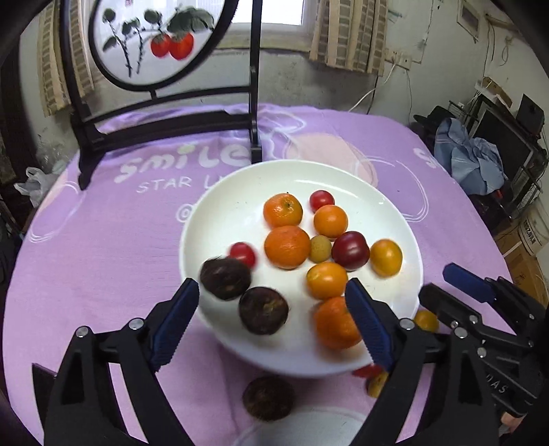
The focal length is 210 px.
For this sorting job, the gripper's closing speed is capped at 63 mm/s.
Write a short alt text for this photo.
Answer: A robot gripper reaches toward a white dish of small round produce on a purple-covered table.
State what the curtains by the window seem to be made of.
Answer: The curtains seem to be made of fabric.
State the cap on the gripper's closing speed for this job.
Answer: The gripper's closing speed is capped at 63 mm/s.
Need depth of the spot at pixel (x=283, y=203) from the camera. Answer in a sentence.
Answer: The range from the camera to the spot at pixel (x=283, y=203) is 220mm.
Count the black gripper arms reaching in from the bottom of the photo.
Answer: Two arms
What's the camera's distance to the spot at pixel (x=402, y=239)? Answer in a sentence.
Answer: The range from the camera to the spot at pixel (x=402, y=239) is 218mm.
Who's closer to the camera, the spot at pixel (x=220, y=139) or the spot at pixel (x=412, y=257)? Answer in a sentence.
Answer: Of the two, the spot at pixel (x=220, y=139) and the spot at pixel (x=412, y=257), the one nearest the camera is the spot at pixel (x=412, y=257).
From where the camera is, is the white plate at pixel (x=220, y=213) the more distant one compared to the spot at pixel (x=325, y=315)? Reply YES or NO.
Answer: YES
